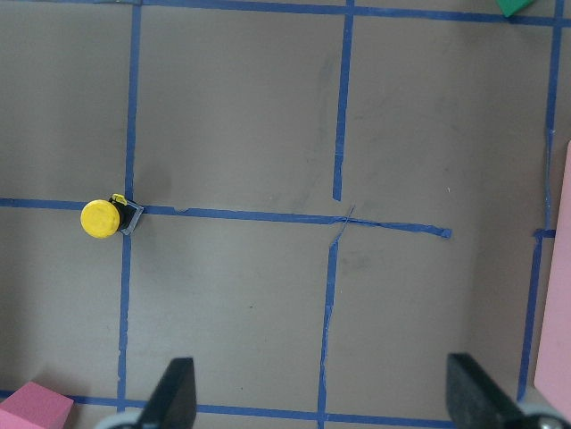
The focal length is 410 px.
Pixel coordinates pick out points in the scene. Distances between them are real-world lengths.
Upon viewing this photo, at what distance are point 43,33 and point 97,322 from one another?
0.346 metres

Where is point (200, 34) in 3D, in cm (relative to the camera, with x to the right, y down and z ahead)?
(-10.0, -20.9, 47.8)

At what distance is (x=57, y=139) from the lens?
1.600 ft

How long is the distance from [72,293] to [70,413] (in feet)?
0.483

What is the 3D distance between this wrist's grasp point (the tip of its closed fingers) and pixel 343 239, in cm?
33.0

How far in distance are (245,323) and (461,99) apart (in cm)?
36.0

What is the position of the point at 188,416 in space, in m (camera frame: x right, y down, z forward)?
(-0.032, 0.066, 0.137)

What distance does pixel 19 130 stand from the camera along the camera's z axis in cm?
48.9

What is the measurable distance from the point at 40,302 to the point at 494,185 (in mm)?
554

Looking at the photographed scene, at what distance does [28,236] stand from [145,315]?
168mm

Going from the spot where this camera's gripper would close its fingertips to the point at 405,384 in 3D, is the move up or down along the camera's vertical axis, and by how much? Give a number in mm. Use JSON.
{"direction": "down", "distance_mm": 141}

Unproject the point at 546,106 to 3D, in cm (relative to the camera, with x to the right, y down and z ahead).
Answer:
(29.7, -12.5, 47.1)

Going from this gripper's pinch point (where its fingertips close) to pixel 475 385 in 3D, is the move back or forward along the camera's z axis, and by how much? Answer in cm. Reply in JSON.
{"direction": "back", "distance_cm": 3.8}

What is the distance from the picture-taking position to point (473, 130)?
0.475m

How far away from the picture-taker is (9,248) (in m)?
0.495

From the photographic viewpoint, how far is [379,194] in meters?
0.481

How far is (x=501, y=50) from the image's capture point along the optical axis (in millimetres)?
469

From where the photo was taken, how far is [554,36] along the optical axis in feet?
1.532

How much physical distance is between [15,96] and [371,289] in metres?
0.477

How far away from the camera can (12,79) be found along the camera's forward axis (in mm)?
486

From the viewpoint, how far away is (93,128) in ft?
1.595

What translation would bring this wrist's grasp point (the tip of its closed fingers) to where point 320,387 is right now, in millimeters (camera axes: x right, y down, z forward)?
(28, 145, 331)
